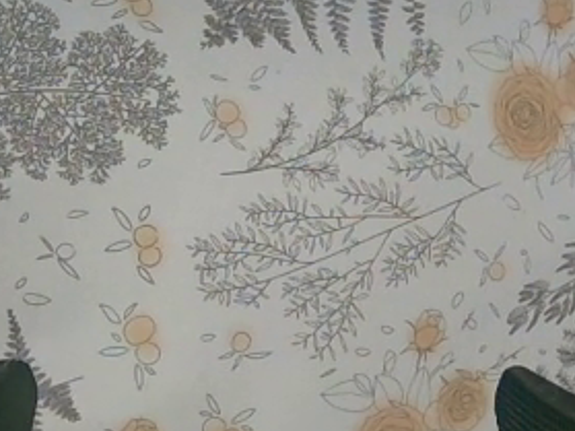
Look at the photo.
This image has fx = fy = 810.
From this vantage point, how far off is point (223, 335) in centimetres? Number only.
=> 32.7
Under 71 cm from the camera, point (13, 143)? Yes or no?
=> yes
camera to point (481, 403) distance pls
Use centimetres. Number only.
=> 37.8
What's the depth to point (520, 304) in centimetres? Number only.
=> 38.9
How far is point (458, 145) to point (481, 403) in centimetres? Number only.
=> 12.1
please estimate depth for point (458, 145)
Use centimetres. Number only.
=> 37.8
